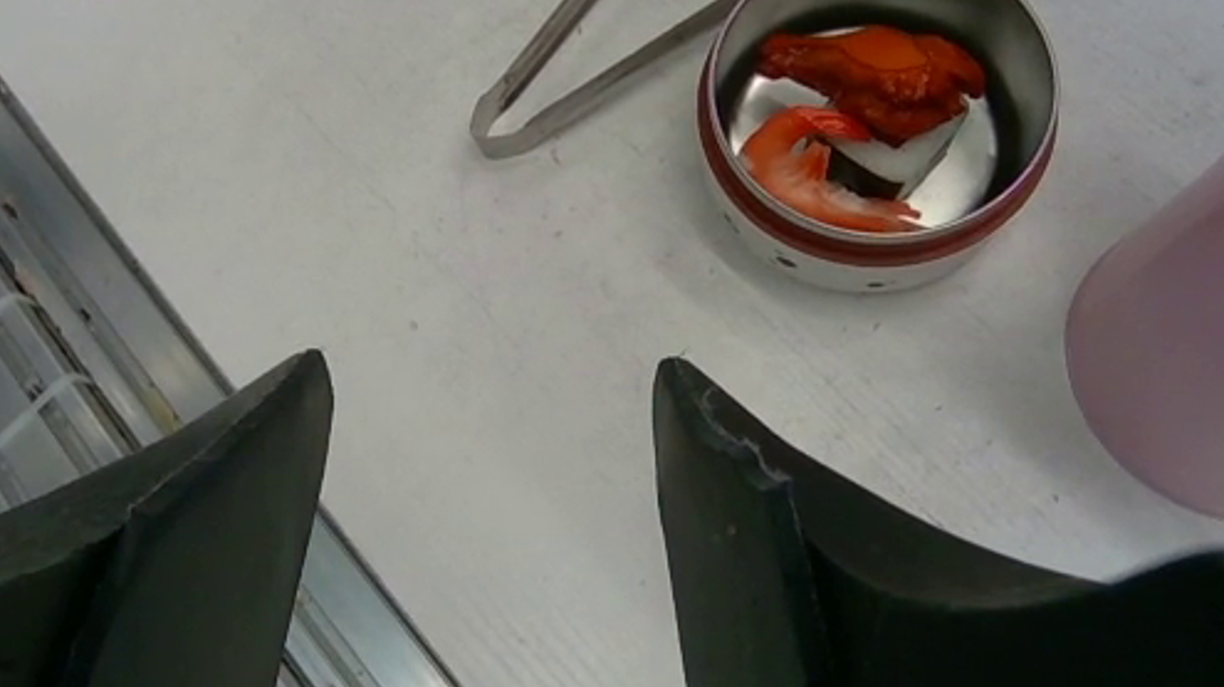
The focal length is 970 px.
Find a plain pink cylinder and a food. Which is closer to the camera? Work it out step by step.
Plain pink cylinder: at (1198, 320), depth ~ 24.1 cm
Food: at (901, 82), depth ~ 30.6 cm
Compare the depths: 24.1 < 30.6
Answer: plain pink cylinder
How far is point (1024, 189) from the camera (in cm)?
29.9
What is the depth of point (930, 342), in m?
0.339
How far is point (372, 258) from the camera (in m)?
0.389
